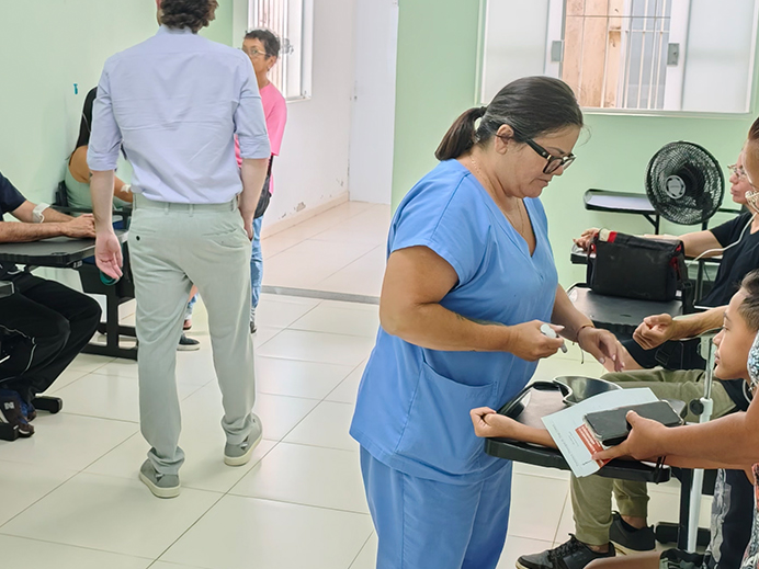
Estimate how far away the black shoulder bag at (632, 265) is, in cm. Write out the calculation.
Edges: (592, 260), (686, 275)
True size: about 31.2 cm
Size in pixels = sqrt((686 - 592)^2 + (275 - 260)^2) = 95 px
Focal length: about 1100 px
Depth = focal length * true size / size in pixels = 1100 * 31.2 / 95 = 361.3 cm
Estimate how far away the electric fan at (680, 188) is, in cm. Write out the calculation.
Edges: (685, 140), (685, 224)
True size: about 31.2 cm
Size in pixels = 224 - 140 = 84 px
Depth = focal length * true size / size in pixels = 1100 * 31.2 / 84 = 408.6 cm
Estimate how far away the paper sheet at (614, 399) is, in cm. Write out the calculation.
Edges: (554, 443), (658, 399)
True size: about 19.4 cm
Size in pixels = sqrt((658 - 554)^2 + (443 - 399)^2) = 113 px
Depth = focal length * true size / size in pixels = 1100 * 19.4 / 113 = 188.8 cm
